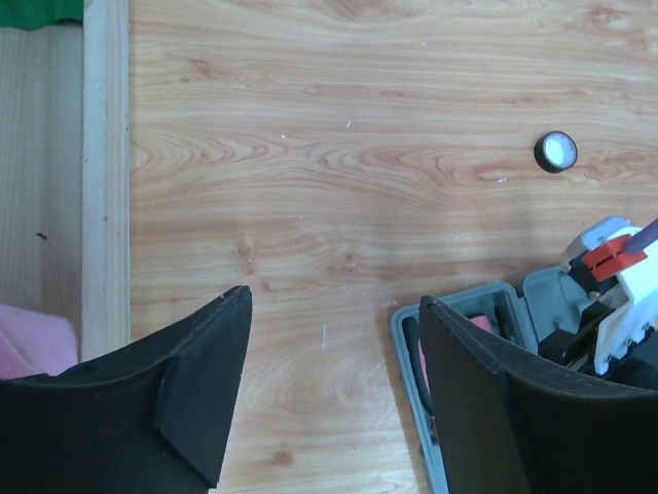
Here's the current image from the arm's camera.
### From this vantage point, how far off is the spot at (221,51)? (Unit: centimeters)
~37.5 cm

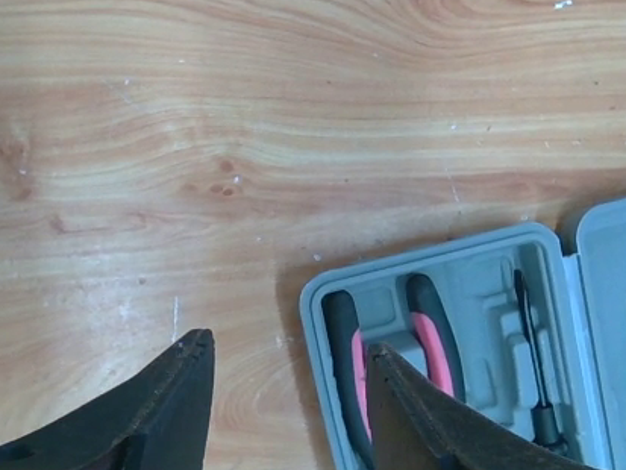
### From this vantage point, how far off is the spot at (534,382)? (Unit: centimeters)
~27.6 cm

